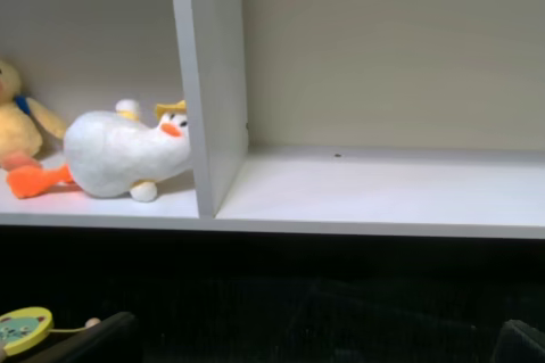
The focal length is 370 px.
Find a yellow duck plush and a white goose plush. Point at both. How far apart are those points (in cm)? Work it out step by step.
Yellow duck plush: pixel (0, 134), depth ≈ 37.0 cm
White goose plush: pixel (124, 155), depth ≈ 31.8 cm
Difference in the image plane ≈ 15.4 cm
Depth difference = 37.0 - 31.8 = 5.2 cm
Straight-line distance = sqrt(difference in the image plane^2 + depth difference^2) = sqrt(15.4^2 + 5.2^2) = 16.3 cm
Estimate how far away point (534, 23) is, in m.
0.421
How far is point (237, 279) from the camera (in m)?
0.385
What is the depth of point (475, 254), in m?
0.424
